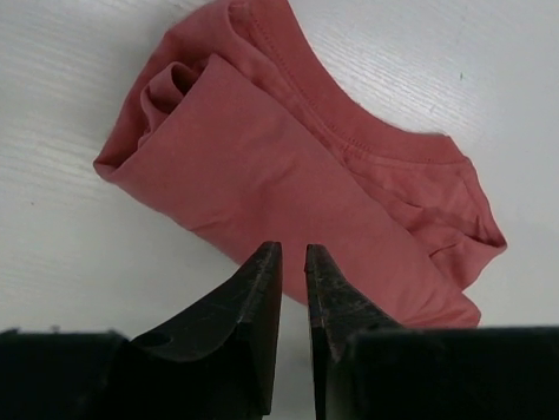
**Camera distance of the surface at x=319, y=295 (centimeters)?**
10 centimeters

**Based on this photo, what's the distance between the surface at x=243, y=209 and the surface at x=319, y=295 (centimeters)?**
16 centimeters

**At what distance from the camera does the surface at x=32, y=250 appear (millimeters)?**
267 millimeters

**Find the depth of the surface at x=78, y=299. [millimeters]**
284 millimeters

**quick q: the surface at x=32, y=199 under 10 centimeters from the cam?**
no

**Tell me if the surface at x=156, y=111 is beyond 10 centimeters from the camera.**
yes

